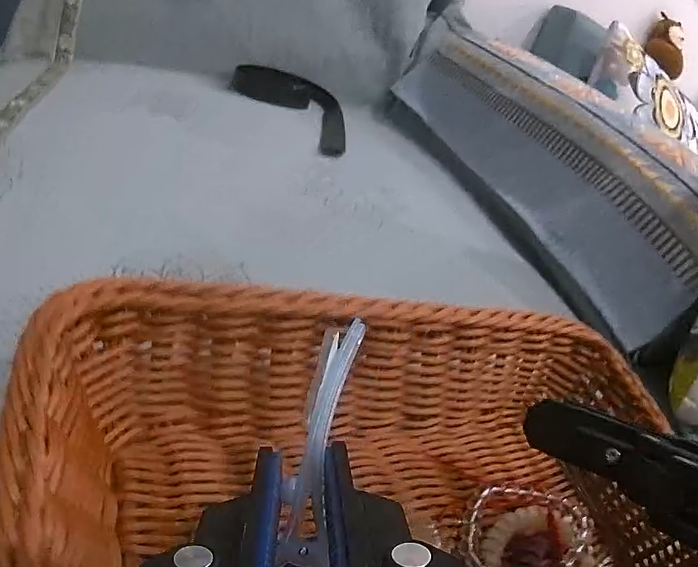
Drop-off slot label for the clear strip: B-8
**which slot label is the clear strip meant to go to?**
B-8

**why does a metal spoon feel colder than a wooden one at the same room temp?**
Metal conducts heat away from your hand faster than wood does.

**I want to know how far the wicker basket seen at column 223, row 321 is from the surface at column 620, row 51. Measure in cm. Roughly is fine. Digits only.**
124

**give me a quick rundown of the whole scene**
A gripper is holding a translucent, flexible strip over an orange-brown woven container with some beaded-looking items in its lower right. Behind it is a pale blue-grey fabric surface with a dark curved strip lying on it, and patterned cushions and a plush toy sit at the upper right.

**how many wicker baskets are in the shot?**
Just one

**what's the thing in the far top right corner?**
A brown plush toy

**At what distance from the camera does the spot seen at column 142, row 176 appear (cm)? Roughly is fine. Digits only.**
39

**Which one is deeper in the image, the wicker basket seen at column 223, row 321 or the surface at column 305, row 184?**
surface at column 305, row 184

